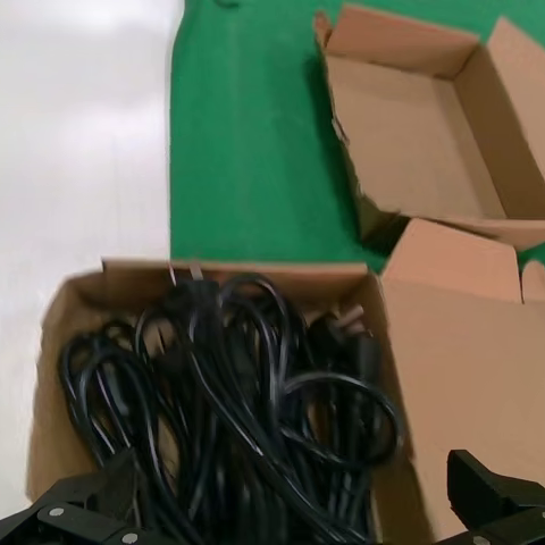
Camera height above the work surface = 30 cm.
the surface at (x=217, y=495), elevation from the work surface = 4 cm.
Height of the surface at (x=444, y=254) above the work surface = 5 cm.
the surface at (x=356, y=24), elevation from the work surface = 4 cm.
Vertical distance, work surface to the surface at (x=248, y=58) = 0 cm.
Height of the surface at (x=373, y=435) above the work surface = 5 cm.
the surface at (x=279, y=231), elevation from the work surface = 0 cm.
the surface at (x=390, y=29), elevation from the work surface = 4 cm.
